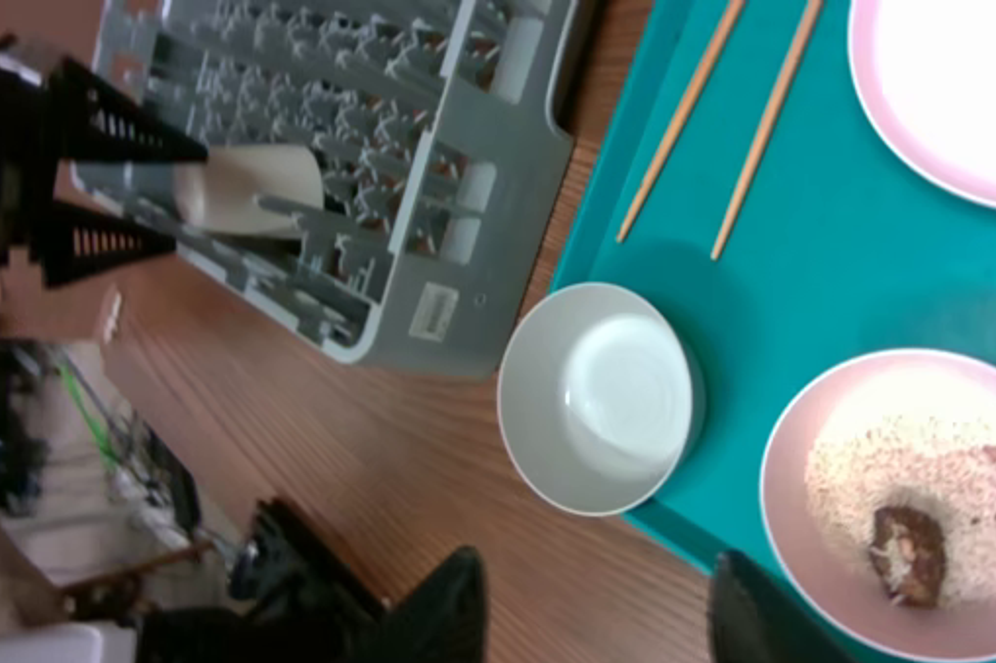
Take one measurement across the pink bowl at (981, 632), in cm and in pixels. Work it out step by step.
Real size ≈ 12.1 cm
Edge pixels: (933, 351), (933, 662)
Apparent size = 662 - 351 = 311 px
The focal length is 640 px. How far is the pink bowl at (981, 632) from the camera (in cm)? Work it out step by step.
Depth = focal length × real size / apparent size = 640 × 12.1 / 311 = 24.9 cm
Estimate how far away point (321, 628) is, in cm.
43.6
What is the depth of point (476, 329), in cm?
40.0
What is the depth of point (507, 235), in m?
0.39
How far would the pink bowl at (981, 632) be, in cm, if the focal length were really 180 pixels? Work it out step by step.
Depth = focal length × real size / apparent size = 180 × 12.1 / 311 = 7.0 cm
